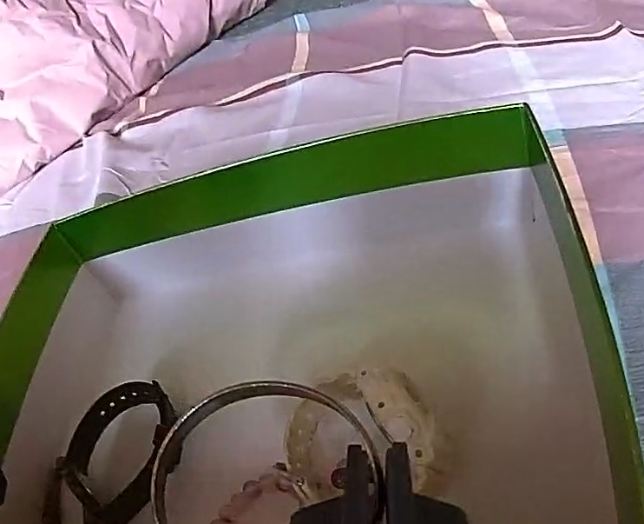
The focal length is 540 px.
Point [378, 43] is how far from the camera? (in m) I'd estimate 0.506 m.
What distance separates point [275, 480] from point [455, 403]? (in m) I'd say 0.083 m.
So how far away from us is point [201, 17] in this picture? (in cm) The depth is 65.8 cm.
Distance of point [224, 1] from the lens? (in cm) Depth: 67.5 cm.
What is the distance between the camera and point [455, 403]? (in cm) Roughly 21.1 cm.
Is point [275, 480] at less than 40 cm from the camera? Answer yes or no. yes
